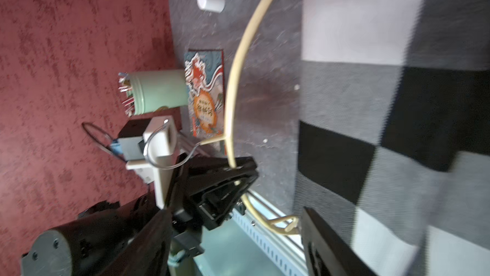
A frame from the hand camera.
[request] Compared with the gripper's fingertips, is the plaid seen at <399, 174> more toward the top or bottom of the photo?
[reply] top
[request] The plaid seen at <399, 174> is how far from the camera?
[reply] 17.9cm
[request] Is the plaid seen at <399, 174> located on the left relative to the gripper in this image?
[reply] nope
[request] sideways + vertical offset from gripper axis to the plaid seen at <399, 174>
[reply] right 16.0cm, down 4.1cm
